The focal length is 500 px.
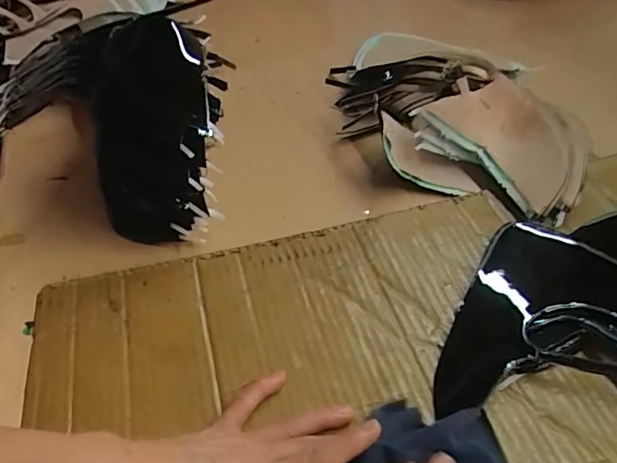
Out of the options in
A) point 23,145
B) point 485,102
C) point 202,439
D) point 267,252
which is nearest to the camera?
point 202,439

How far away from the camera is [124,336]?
389mm

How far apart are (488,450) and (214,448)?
177mm

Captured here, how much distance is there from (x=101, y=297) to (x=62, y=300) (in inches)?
1.31

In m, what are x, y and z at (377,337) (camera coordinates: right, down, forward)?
(0.055, 0.084, 0.394)

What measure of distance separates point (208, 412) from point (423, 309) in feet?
0.617

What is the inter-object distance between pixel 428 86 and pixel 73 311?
0.425 metres

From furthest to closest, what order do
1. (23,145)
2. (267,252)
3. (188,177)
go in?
(23,145) > (267,252) > (188,177)

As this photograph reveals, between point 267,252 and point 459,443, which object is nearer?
point 459,443

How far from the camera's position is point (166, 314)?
404 millimetres

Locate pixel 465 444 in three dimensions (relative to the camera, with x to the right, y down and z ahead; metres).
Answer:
(0.101, 0.138, 0.322)

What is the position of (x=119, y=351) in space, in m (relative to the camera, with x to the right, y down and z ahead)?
(-0.145, 0.092, 0.381)

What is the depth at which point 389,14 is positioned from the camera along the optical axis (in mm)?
979

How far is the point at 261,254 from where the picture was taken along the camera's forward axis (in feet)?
1.481

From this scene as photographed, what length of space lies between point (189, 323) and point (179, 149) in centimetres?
14.0

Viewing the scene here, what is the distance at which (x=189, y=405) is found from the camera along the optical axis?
35.9cm

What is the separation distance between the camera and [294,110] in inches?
24.16

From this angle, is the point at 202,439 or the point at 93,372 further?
the point at 93,372

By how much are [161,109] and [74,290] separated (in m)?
0.171

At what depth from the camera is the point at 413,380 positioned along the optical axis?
36.5 centimetres

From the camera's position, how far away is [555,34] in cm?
89.9

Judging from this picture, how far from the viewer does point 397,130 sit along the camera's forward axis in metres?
0.528
